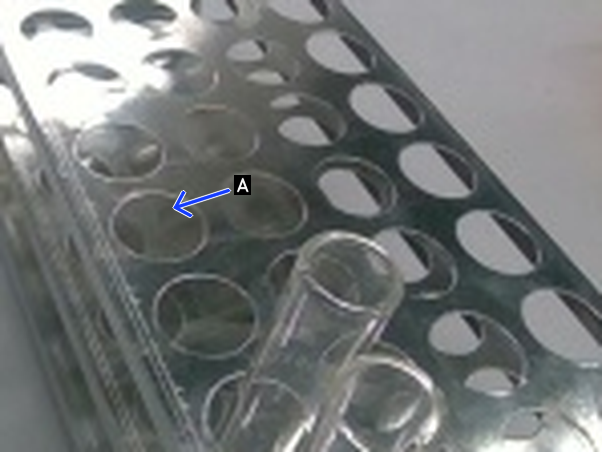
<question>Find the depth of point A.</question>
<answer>From where the picture was taken, point A is about 0.179 m away.</answer>
